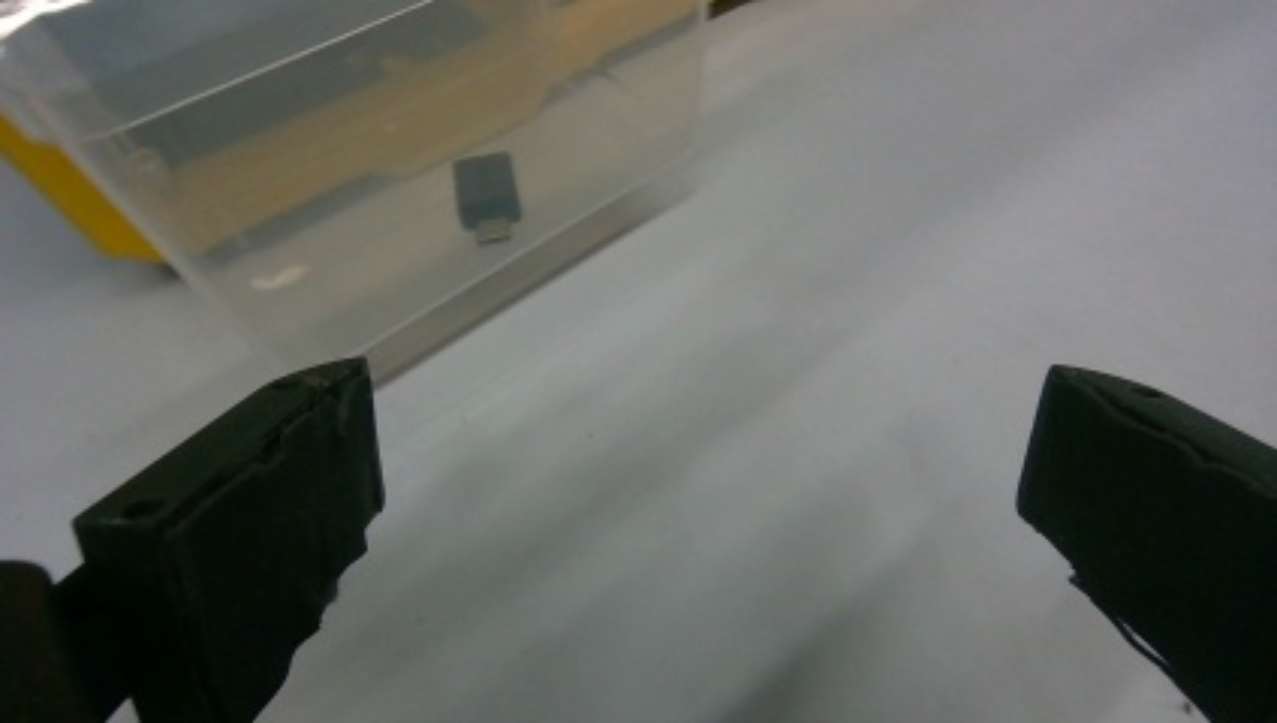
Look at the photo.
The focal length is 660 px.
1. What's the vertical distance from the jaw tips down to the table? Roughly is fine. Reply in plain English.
The tips are 4 cm up.
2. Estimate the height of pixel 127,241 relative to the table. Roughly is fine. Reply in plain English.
It's 2 cm up.
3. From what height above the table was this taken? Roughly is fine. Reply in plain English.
The camera is at 13 cm.
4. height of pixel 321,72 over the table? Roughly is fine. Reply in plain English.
It's 4 cm up.
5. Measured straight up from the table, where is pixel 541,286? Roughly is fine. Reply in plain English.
It's 0 cm up.
